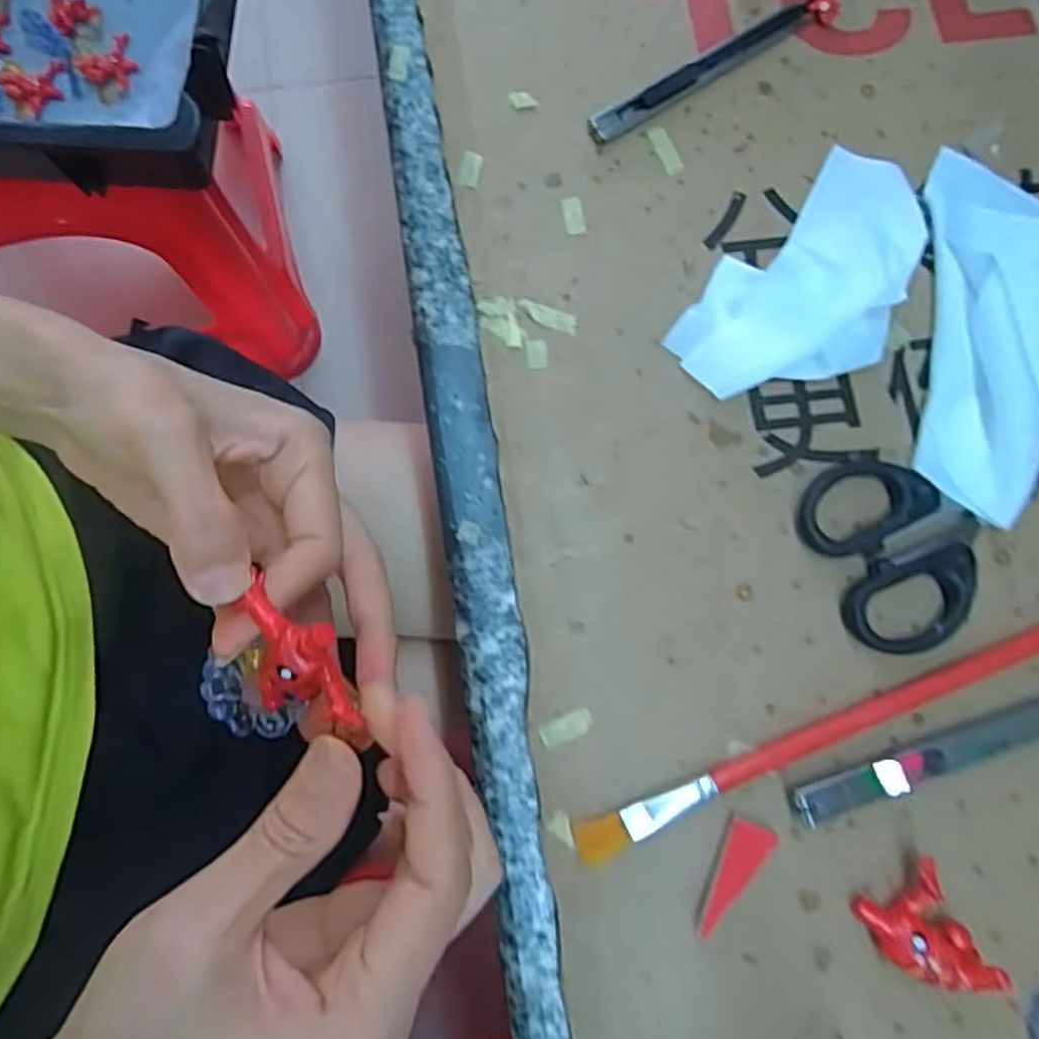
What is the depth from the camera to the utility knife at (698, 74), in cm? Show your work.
Edge pixels: (591, 136), (809, 10)
True size across the line of sight ≈ 10.6 cm
Apparent size = √((809 − 591)² + (136 − 10)²) = 252 px
Focal length ≈ 750 px
Distance = focal length × true size / apparent size = 750 × 10.6 / 252 = 31.5 cm
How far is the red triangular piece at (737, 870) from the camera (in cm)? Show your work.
Edge pixels: (750, 820), (705, 939)
True size across the line of sight ≈ 4.2 cm
Apparent size = √((750 − 705)² + (939 − 820)²) = 127 px
Distance = focal length × true size / apparent size = 750 × 4.2 / 127 = 24.8 cm
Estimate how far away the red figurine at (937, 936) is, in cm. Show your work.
Edge pixels: (913, 856), (1002, 994)
True size across the line of sight ≈ 5.3 cm
Apparent size = √((1002 − 913)² + (994 − 856)²) = 164 px
Distance = focal length × true size / apparent size = 750 × 5.3 / 164 = 24.2 cm
